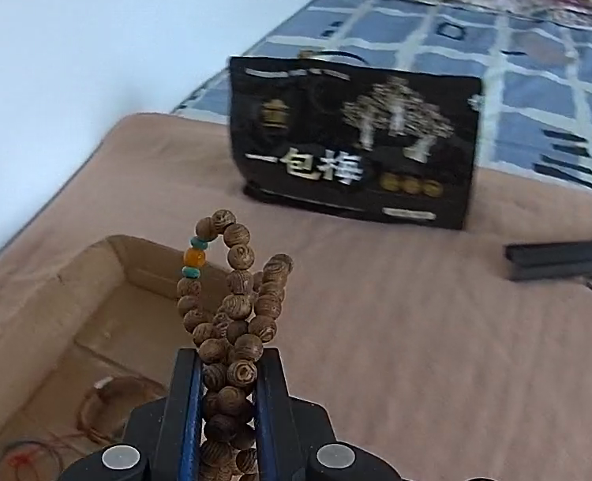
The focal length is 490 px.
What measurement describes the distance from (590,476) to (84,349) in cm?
41.9

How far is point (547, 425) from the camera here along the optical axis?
306mm

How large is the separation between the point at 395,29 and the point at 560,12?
1.257 ft

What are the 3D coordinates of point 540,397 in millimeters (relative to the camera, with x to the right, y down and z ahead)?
(189, 117, 322)

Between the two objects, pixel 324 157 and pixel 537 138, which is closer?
pixel 324 157

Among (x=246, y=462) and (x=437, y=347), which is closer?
(x=246, y=462)

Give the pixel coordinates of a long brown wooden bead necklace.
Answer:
(237, 265)

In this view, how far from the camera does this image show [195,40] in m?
0.733

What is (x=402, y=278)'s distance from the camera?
42.1 centimetres

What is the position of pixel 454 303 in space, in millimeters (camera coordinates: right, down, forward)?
(135, 53, 395)

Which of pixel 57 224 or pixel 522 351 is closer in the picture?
pixel 522 351

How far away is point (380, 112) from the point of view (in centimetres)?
40.9

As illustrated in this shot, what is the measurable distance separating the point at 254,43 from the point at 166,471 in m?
0.912

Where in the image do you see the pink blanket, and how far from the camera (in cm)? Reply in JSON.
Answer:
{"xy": [512, 423], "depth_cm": 31.2}

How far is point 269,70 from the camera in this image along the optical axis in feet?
1.385

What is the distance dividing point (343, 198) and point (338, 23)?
0.593 meters

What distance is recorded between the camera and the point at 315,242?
1.513 ft

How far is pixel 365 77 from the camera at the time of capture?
39.5cm

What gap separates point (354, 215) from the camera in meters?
0.481
